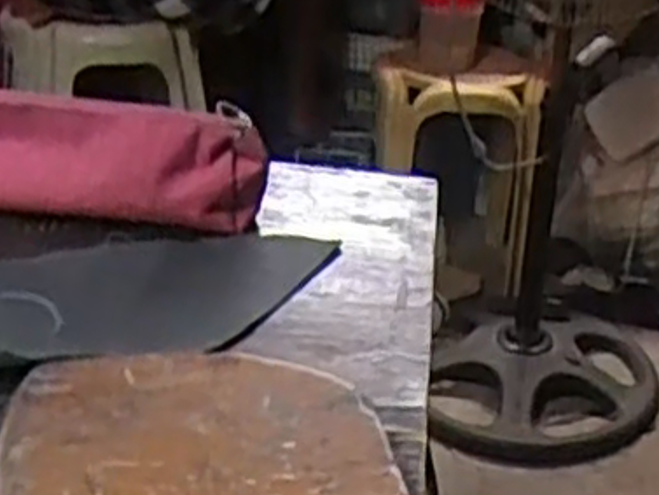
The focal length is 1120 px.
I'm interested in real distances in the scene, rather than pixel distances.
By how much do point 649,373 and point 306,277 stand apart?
1.323 meters

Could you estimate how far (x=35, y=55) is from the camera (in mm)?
1909

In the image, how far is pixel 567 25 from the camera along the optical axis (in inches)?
61.16

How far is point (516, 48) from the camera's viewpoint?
2.302 meters

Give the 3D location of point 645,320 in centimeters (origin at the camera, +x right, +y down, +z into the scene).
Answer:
(59.9, 13.7, 207.3)

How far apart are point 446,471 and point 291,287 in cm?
105.7

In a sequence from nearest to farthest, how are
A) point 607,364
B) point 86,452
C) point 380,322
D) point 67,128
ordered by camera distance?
point 86,452 < point 380,322 < point 67,128 < point 607,364

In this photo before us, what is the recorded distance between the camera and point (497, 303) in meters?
2.060

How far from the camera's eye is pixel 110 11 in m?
1.896

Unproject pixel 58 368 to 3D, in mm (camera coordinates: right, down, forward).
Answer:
(-134, 61, 576)

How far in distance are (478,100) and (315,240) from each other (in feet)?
3.871

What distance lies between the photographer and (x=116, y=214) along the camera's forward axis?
30.04 inches

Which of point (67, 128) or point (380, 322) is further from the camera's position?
point (67, 128)

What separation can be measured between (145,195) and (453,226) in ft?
5.304

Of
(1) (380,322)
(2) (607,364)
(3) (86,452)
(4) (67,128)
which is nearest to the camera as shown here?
(3) (86,452)

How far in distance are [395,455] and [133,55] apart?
56.13 inches

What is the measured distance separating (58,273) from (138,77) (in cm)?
119.9

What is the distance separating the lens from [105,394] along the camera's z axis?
0.559 m

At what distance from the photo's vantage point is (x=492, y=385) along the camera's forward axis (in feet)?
5.964

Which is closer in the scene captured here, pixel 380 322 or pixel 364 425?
pixel 364 425

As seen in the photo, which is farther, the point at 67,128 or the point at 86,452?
the point at 67,128

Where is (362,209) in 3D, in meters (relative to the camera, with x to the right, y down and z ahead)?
(0.025, -0.027, 0.809)

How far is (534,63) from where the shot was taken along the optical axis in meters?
2.323
